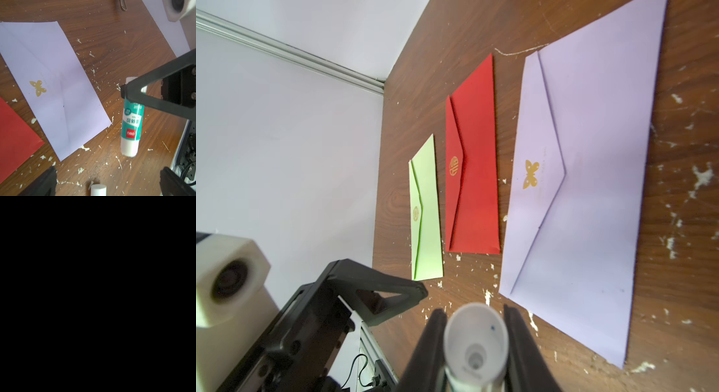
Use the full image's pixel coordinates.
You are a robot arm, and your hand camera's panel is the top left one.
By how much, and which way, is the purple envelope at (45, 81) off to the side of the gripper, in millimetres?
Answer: 102 millimetres left
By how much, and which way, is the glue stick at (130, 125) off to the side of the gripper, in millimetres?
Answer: 25 millimetres right
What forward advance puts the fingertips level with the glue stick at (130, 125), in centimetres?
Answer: 3.8 centimetres
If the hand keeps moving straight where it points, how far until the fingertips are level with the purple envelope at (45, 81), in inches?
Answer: 4.6 inches
